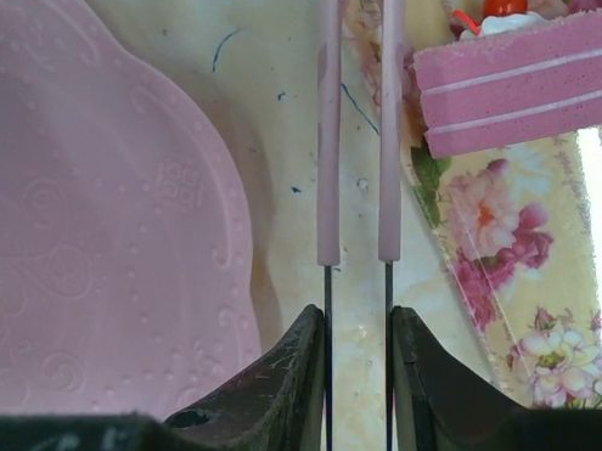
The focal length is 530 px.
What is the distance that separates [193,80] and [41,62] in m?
0.06

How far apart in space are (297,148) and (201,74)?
0.04m

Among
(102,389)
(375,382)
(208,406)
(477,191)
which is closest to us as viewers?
(208,406)

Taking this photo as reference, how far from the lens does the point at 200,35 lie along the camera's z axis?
205 mm

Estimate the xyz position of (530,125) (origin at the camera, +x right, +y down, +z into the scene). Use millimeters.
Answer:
(70, -30, 152)

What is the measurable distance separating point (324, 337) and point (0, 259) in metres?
0.17

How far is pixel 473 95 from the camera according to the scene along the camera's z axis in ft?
0.51

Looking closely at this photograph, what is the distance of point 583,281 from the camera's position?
0.18 meters

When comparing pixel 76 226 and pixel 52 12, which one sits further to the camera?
pixel 76 226

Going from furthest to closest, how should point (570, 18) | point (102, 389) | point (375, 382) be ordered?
1. point (102, 389)
2. point (375, 382)
3. point (570, 18)

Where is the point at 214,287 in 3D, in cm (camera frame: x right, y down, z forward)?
(-3.2, 2.4, 20.9)

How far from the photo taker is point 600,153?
17.3 centimetres

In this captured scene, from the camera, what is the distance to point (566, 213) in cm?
17.9

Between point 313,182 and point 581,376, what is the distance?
0.13 meters

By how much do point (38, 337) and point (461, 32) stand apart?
0.21m

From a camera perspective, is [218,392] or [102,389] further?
[102,389]

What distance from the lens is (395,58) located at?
16.5 centimetres

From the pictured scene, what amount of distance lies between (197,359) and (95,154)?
0.294 feet

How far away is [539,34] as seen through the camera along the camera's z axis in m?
0.15

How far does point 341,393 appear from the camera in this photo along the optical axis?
8.47 inches

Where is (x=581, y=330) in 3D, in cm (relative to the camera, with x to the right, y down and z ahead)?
(10.6, 4.0, 18.4)

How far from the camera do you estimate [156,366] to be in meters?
0.23

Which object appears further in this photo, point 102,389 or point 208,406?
point 102,389
